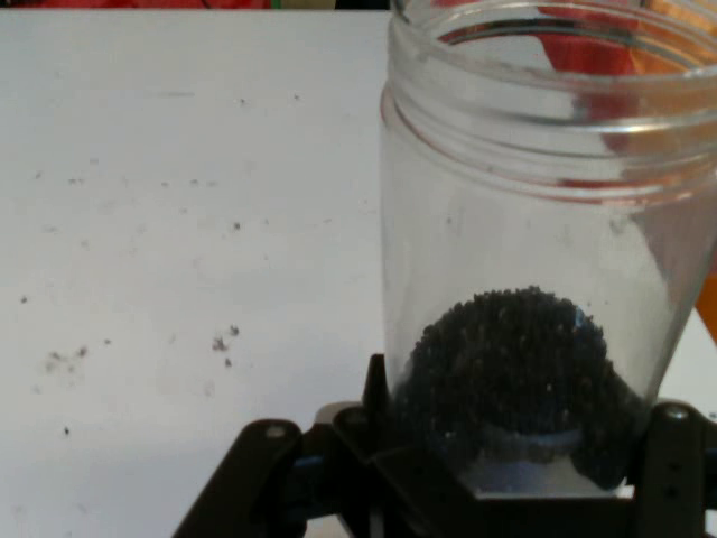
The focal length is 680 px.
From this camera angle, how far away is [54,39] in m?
0.589

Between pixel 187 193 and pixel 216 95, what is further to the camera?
pixel 216 95

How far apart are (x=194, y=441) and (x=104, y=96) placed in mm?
329

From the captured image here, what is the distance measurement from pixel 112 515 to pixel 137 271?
14.2 centimetres

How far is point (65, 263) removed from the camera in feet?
1.211

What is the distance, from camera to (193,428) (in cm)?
28.8

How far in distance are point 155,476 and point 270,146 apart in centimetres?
25.5

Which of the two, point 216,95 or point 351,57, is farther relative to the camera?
point 351,57

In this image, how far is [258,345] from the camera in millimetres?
325

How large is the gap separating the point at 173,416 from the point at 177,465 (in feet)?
0.082

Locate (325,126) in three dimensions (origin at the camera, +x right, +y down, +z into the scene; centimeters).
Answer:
(-2.4, -10.2, 48.5)

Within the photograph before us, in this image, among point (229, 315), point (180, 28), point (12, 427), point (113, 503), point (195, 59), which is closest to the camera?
point (113, 503)

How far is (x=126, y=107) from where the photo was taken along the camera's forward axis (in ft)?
1.647

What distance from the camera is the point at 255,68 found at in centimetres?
55.1

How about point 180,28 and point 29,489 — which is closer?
point 29,489

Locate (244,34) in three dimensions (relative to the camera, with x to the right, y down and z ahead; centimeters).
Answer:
(-10.1, -20.7, 60.1)

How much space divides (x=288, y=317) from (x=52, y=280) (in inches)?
5.06

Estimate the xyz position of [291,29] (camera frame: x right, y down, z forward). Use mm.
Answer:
(-60, -214, 611)

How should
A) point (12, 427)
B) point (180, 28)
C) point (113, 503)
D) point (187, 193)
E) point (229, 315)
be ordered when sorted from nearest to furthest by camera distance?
1. point (113, 503)
2. point (12, 427)
3. point (229, 315)
4. point (187, 193)
5. point (180, 28)

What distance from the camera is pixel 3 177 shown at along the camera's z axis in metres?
0.431

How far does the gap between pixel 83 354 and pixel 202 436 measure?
0.078 m

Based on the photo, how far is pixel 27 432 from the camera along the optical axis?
0.287m

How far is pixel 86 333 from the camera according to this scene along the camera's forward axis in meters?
0.330
